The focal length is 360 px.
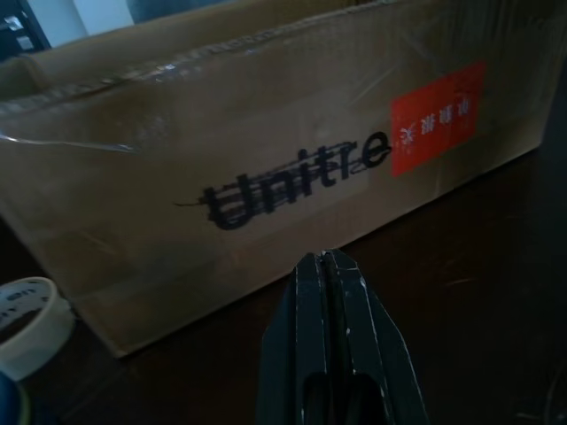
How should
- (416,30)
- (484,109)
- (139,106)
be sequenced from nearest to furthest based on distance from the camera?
(139,106), (416,30), (484,109)

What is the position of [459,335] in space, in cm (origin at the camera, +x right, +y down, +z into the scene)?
(10.6, 8.0, 22.5)

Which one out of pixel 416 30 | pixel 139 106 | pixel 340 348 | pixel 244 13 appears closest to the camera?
pixel 340 348

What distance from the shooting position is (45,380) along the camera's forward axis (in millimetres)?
255

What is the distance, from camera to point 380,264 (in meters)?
0.28

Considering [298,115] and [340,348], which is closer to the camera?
[340,348]

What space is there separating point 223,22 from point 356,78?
27.6 centimetres

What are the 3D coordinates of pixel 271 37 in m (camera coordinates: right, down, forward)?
(-0.011, -0.095, 0.197)

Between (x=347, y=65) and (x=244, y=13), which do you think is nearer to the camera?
(x=347, y=65)

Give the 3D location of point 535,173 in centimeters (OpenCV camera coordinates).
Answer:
(23.1, -3.3, 33.9)

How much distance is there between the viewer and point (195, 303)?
0.26m

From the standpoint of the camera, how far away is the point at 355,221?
0.29m

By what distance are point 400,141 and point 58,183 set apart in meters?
0.23

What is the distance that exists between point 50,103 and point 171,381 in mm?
183

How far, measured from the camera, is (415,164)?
0.30 m

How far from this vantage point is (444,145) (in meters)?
0.30

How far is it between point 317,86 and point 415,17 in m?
0.08

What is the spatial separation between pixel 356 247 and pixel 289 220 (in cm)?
7.4

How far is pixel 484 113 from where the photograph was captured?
0.31 m

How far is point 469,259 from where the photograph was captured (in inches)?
10.68

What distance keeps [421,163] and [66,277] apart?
27.0 centimetres

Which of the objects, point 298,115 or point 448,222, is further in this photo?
point 448,222

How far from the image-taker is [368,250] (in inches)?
11.70
